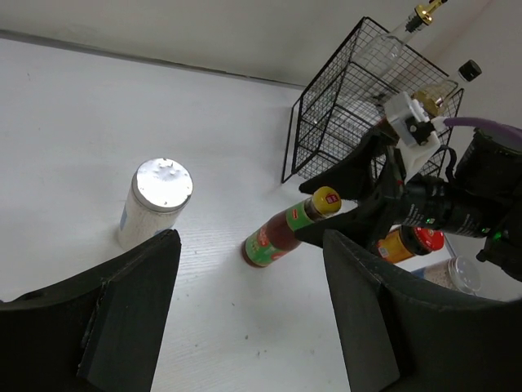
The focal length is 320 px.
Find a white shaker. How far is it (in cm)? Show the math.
Pixel: (160, 191)
Opposite edges: (129, 192), (173, 221)
Size in the image = sqrt((173 - 129)^2 + (221 - 192)^2) = 53 px
Actual size ≈ 5.2 cm
Distance from the camera = focal length * actual size / size in the image = 320 * 5.2 / 53 = 31.4 cm
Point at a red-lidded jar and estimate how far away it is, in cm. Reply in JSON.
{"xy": [404, 242], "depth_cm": 52.6}
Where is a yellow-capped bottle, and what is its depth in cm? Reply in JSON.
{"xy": [274, 240], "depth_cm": 41.6}
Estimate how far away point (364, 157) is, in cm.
37.1
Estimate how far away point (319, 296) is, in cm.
51.3
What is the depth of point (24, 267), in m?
0.342
